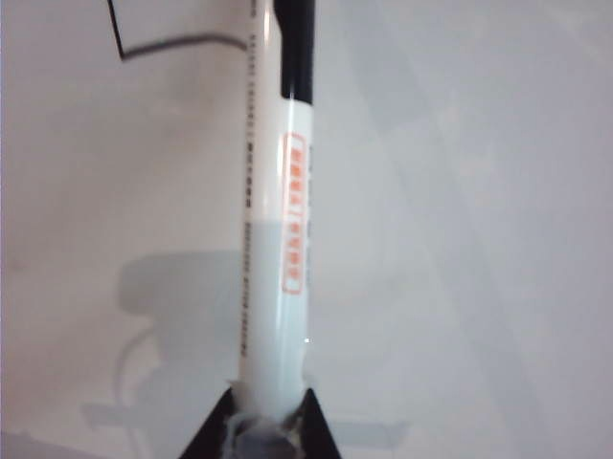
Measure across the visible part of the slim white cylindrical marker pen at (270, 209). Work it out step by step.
Real span ≈ 1.3 cm
Opposite edges: (245, 209), (308, 211)
Span in pixels = √((308 - 245)² + (211 - 209)²) = 63 px
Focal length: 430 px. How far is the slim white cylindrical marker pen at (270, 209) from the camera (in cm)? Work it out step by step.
Distance = focal length · real span / span in pixels = 430 · 1.3 / 63 = 8.9 cm
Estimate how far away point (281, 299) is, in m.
0.088
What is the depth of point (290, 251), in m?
0.089
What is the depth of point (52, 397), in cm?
30.4
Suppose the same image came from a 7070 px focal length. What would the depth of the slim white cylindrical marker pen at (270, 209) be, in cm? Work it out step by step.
Distance = focal length · real span / span in pixels = 7070 · 1.3 / 63 = 145.9 cm
